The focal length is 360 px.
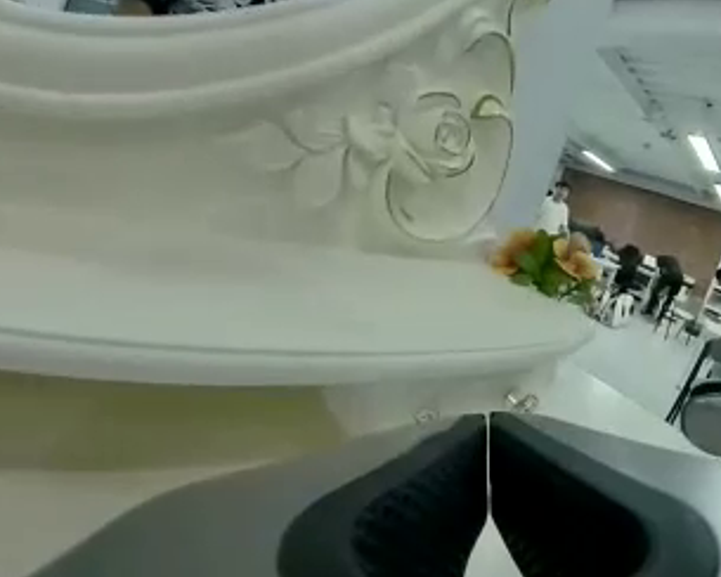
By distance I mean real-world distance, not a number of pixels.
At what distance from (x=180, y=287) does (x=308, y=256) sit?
91 mm

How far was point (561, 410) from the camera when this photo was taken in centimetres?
27.1

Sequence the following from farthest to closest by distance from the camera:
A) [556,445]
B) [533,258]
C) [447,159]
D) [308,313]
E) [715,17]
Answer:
[715,17] > [533,258] > [447,159] > [308,313] > [556,445]

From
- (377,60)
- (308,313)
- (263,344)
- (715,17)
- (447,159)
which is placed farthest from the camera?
(715,17)

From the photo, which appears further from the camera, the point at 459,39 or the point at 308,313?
the point at 459,39

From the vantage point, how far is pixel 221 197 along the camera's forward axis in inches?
8.42

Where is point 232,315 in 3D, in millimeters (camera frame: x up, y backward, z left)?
(-11, -144, 49)

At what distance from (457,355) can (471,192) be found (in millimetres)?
172

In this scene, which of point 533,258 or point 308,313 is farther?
point 533,258

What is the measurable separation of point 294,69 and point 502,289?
0.688 feet

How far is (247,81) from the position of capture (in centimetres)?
17.7

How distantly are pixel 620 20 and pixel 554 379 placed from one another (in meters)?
2.741

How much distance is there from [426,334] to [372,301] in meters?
0.038

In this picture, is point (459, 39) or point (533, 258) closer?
point (459, 39)

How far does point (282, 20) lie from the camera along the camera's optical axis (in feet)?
0.544

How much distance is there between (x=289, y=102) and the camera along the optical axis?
0.199m

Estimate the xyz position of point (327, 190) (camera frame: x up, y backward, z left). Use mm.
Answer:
(64, -237, 23)

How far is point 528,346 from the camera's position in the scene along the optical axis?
17.5 cm

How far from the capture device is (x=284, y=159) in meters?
0.218

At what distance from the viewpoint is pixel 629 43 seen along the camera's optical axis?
1.671 metres

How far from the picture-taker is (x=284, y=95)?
0.631 ft

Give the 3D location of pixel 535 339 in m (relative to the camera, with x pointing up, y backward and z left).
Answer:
(-0.031, -0.183, -0.095)

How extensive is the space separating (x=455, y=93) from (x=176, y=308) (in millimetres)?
225
